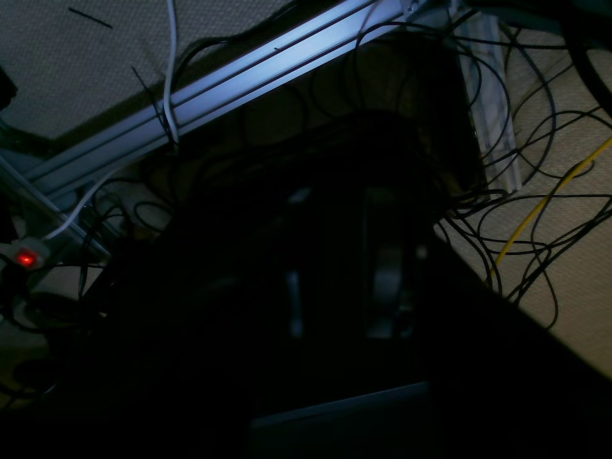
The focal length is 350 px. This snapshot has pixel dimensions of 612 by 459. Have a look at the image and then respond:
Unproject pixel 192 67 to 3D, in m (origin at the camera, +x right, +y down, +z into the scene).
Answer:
(-0.173, -0.253, 0.570)

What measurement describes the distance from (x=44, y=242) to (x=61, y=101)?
10.65 inches

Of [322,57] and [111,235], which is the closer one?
[322,57]

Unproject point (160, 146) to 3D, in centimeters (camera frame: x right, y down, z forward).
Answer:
(-24.1, -14.0, 62.0)

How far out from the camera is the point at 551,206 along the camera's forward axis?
0.691 m

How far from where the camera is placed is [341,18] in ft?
1.588

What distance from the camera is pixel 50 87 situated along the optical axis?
62.8 centimetres

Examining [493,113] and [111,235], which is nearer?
[493,113]

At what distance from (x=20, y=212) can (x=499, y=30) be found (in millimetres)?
898

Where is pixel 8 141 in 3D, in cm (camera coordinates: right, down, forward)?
(-51.1, -15.3, 66.5)

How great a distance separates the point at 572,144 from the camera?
24.29 inches

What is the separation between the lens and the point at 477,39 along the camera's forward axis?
48.6 cm

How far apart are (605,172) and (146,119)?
0.869m

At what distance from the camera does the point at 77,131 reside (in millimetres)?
675

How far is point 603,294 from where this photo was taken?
0.801 meters

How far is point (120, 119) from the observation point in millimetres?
614

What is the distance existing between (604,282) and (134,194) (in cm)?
114.2

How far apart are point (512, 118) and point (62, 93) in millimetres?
758

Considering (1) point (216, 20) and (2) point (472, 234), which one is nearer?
(1) point (216, 20)

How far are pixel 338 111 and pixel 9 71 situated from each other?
542mm

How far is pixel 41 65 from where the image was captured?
60.5 centimetres
